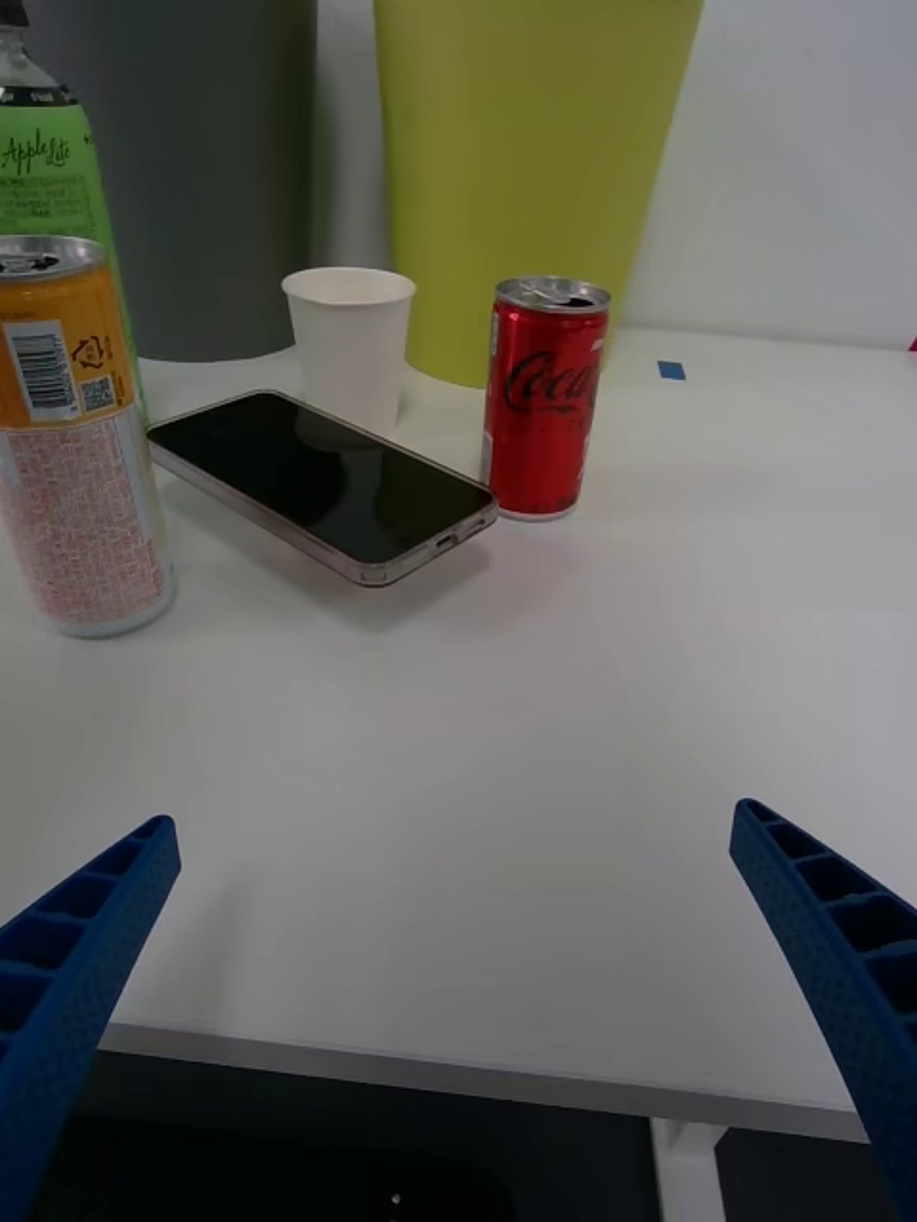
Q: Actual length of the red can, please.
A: My estimate is 4.4 inches.
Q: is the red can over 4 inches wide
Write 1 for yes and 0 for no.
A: 0
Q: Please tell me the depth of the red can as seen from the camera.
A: Its depth is about 13.2 inches.
